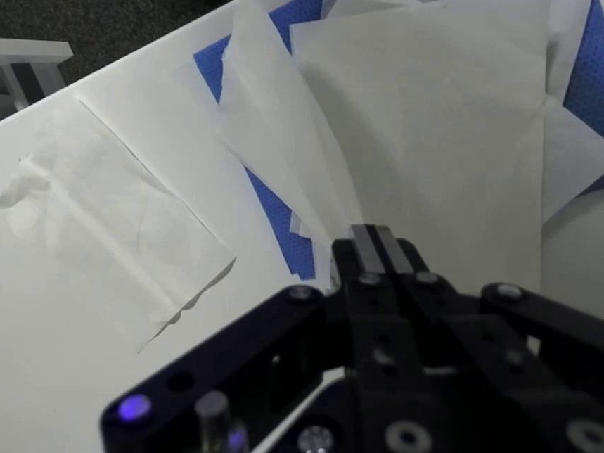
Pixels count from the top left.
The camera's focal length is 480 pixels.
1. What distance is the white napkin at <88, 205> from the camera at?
0.429 m
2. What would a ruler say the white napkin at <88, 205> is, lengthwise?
0.194 m
